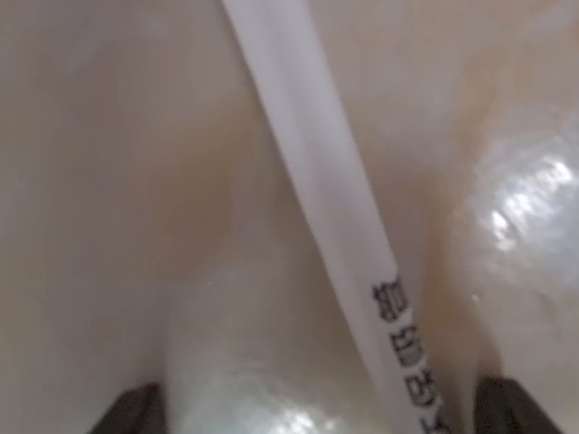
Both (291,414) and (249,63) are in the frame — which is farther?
(291,414)

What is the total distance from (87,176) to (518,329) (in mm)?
77

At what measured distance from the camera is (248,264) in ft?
0.31

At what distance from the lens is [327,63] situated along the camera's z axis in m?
0.08

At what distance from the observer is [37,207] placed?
0.10m

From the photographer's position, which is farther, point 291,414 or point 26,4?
point 291,414

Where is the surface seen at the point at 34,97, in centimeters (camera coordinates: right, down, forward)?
(-4.1, -1.8, 8.8)

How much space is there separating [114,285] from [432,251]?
0.05 meters

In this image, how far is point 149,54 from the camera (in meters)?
0.09

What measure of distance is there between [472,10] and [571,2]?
0.051 ft

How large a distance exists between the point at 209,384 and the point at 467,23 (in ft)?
0.24

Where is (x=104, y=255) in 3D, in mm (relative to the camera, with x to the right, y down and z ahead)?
(-31, 5, 97)

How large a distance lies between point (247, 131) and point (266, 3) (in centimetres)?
1.9

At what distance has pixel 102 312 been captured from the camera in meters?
0.10

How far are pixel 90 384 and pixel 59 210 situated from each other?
0.099 feet

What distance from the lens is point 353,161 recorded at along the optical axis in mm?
89

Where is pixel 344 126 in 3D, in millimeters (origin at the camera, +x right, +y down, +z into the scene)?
(9, -14, 87)

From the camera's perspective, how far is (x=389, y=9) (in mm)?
82

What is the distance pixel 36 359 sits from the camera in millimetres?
104

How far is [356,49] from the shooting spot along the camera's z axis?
8.4cm
